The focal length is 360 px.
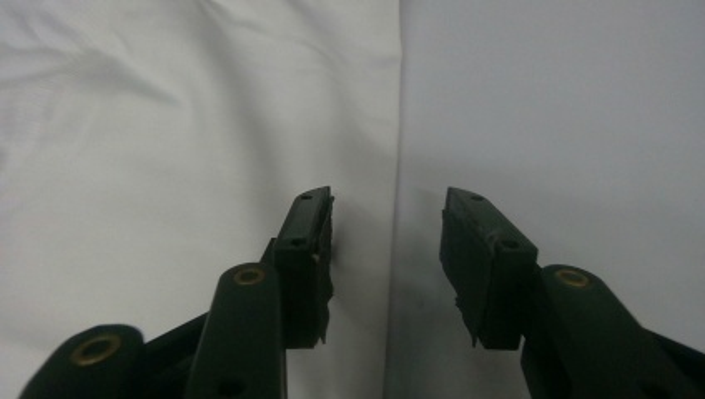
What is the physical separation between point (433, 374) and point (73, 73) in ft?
0.590

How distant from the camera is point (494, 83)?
14.4cm

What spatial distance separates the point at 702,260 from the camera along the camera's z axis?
0.367ft

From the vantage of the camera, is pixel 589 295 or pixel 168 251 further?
pixel 168 251

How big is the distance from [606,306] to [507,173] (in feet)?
0.244

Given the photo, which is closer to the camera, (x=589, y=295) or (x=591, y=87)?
(x=589, y=295)

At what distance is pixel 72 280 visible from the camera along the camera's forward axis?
114 mm

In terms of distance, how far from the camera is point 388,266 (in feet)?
0.376

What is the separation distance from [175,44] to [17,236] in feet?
0.312

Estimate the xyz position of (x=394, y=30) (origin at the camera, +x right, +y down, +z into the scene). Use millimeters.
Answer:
(19, -74, 158)

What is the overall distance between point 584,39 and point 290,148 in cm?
13.3

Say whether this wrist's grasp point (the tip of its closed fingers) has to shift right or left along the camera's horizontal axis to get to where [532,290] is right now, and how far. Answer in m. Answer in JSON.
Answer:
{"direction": "right", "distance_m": 0.025}

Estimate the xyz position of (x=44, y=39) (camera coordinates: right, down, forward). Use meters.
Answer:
(-0.136, -0.071, 0.159)

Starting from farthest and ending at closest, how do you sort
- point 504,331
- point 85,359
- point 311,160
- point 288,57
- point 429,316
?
point 288,57, point 311,160, point 429,316, point 504,331, point 85,359

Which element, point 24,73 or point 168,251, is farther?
point 24,73

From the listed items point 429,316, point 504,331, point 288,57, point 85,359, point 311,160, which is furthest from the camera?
point 288,57

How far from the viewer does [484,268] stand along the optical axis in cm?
7.1

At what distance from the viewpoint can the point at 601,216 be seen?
4.68 inches

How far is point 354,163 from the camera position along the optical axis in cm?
13.0

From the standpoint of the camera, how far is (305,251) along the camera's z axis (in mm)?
71

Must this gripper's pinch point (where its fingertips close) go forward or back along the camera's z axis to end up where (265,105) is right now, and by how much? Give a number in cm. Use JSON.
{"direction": "forward", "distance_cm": 2.9}

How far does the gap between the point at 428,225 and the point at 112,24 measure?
0.166 metres

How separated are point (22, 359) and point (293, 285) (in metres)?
0.095

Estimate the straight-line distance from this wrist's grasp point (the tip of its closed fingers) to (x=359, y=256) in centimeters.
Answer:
1.4

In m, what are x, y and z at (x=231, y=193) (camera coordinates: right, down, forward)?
(-0.042, -0.002, 0.126)

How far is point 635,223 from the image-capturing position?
0.118 m

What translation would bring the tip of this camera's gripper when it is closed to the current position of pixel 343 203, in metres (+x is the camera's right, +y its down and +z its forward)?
(-0.012, -0.005, 0.011)
